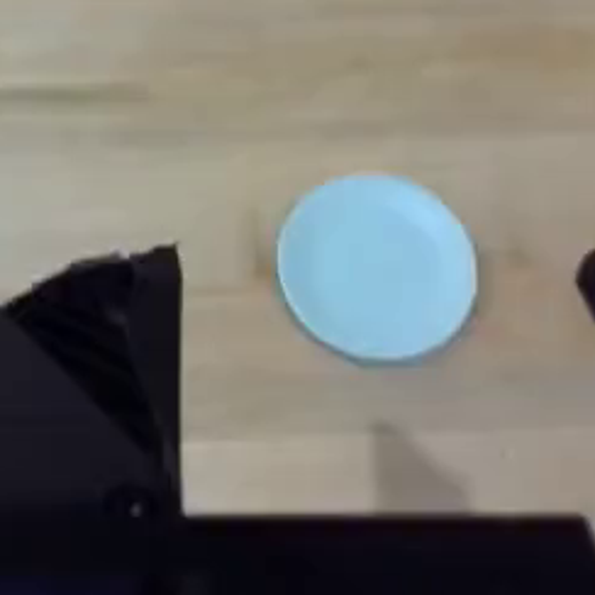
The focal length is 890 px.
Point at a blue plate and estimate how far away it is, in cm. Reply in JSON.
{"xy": [374, 254], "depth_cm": 51.8}
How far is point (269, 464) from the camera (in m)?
0.47
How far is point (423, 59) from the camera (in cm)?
58.0
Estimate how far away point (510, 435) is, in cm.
48.1
